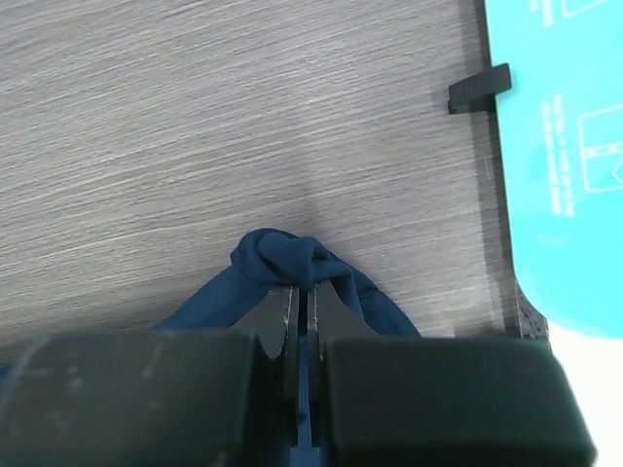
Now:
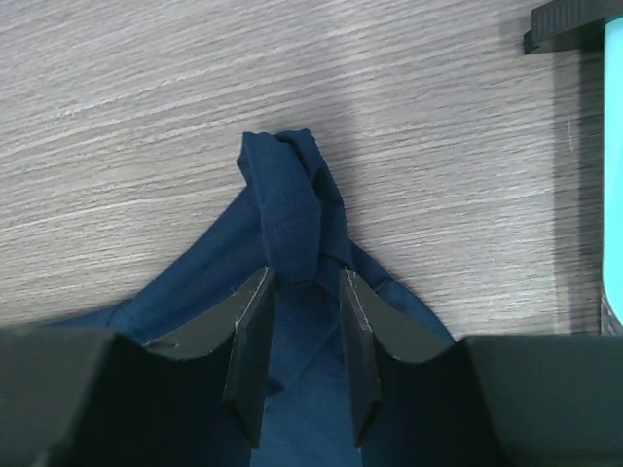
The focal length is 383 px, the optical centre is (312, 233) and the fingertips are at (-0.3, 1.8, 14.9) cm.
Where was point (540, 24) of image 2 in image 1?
[454, 95]
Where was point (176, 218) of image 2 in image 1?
[191, 241]
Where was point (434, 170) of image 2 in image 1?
[392, 198]
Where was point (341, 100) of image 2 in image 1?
[320, 148]
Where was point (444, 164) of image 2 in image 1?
[399, 193]
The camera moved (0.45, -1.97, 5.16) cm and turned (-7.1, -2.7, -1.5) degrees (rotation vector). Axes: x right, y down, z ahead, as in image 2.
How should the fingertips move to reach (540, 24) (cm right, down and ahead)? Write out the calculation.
Match in image 1: (454, 95)
Lens distortion: small
With the camera's turn undone = (454, 95) rotated by (7.1, 2.7, 1.5) degrees = (488, 40)
Disparity in x = 488 - 540 = -52 px
Pixels from centre = 488 - 312 = 176 px
Depth = (focal length * move right - pixels from centre * move ahead) / disparity = (383 * 0.45 - 176 * 5.16) / (-52) = (172.35 - 908.16) / (-52) = -735.81 / (-52) = 14.2 cm
Right of the camera ≈ 8.6 cm
Down from the camera ≈ -7.8 cm
Offset = (right, down, depth) - fingertips = (8.6, -7.8, 14.2) - (-0.3, 1.8, 14.9) = (8.9, -9.6, -0.7) cm
Would closing now pinch that exact spot? no
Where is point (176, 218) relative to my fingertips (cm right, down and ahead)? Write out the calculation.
Match in image 1: (191, 241)
Lens distortion: small
With the camera's turn undone = (191, 241) rotated by (7.1, 2.7, 1.5) degrees = (210, 191)
Disparity in x = 210 - 176 = 34 px
Pixels from centre = 210 - 312 = -102 px
Depth = (focal length * move right - pixels from centre * move ahead) / disparity = (383 * 0.45 - (-102) * 5.16) / 34 = (172.35 - (-526.32)) / 34 = 698.67 / 34 = 20.5 cm
Right of the camera = (x - centre x) * depth / focal length = (176 - 312) * 20.5 / 383 = -7.3 cm
Down from the camera = (y - centre y) * depth / focal length = (218 - 233) * 20.5 / 383 = -0.8 cm
Offset = (right, down, depth) - fingertips = (-7.3, -0.8, 20.5) - (-0.3, 1.8, 14.9) = (-7.0, -2.6, 5.6) cm
Would closing now pinch that exact spot? no
